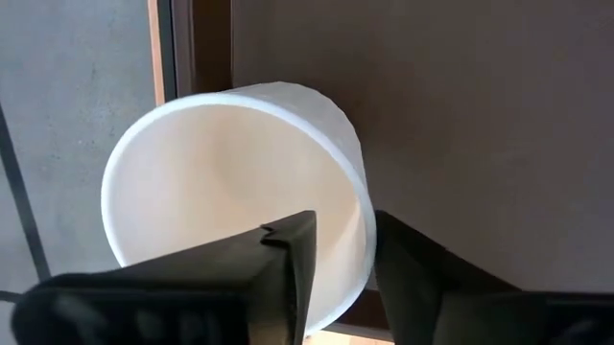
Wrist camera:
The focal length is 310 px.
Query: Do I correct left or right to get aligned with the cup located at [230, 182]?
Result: Left.
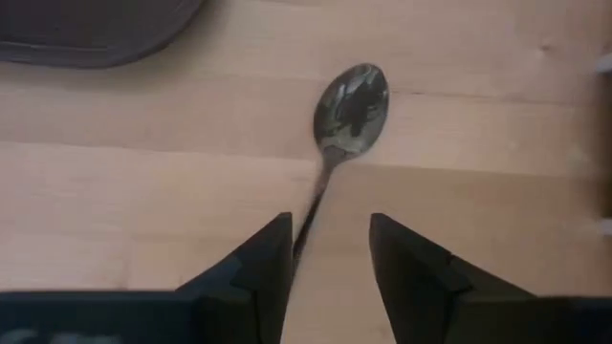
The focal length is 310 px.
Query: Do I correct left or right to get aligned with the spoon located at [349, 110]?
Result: Right.
